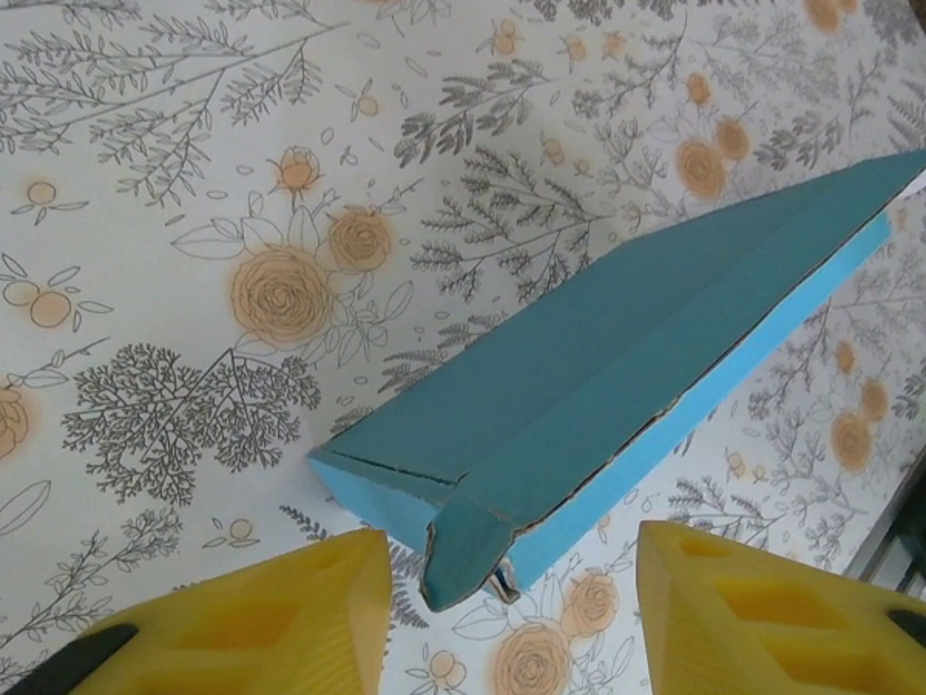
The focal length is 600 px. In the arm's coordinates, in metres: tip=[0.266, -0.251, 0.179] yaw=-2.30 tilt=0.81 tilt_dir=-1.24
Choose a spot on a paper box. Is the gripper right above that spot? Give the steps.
Paper box: pixel (618, 363)
Where the gripper would land: (457, 541)
Gap right in the image: about 0.048 m
Gap up in the image: about 0.039 m
Image right, in the arm's axes = (cos(yaw), sin(yaw)) = (cos(-2.30), sin(-2.30)) = (-0.666, -0.746)
Image up, in the arm's axes = (-sin(yaw), cos(yaw)) = (0.746, -0.666)
Move = gap right * image right + gap up * image up = 0.048 * (-0.666, -0.746) + 0.039 * (0.746, -0.666) = (-0.003, -0.062) m
Goal = tip + move = (0.266, -0.251) + (-0.003, -0.062) = (0.263, -0.313) m
Length of the move = sqrt((-0.003)^2 + (-0.062)^2) = 0.062 m
Lined up (within 0.02 m)? 0.062 >= 0.02, so no
